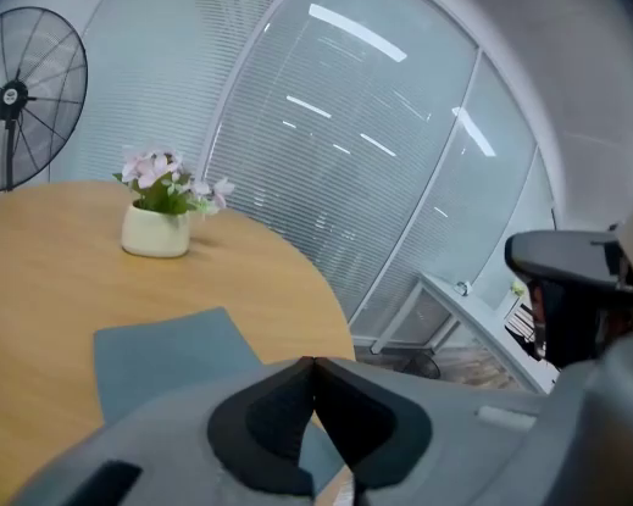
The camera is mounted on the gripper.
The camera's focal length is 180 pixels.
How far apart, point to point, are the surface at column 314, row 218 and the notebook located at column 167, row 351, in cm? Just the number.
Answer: 83.4
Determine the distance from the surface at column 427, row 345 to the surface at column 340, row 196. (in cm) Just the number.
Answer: 178.5
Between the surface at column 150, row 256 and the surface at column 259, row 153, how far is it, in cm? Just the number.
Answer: 66.5
